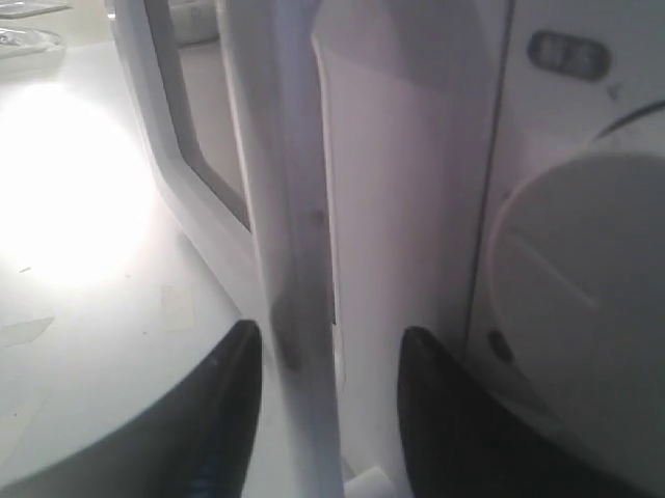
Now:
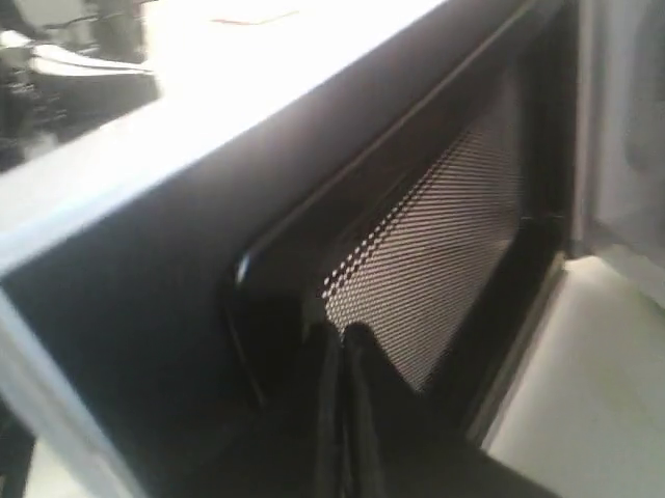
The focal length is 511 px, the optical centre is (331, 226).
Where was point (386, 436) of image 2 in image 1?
on the gripper
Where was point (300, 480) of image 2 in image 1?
on the gripper
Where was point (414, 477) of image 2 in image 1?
on the gripper
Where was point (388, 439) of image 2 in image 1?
on the gripper
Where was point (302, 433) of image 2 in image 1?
on the gripper
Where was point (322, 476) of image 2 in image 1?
on the gripper
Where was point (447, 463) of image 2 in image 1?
on the gripper
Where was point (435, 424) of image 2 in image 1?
on the gripper
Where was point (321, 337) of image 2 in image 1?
on the gripper
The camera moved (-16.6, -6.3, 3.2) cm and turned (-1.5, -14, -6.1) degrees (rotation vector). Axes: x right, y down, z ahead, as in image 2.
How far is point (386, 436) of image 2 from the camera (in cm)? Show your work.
In image 1: it moves with the camera, so can't triangulate
Estimated depth ≈ 7.3 cm
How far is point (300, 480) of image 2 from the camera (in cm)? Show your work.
In image 1: it moves with the camera, so can't triangulate
Estimated depth ≈ 6.1 cm
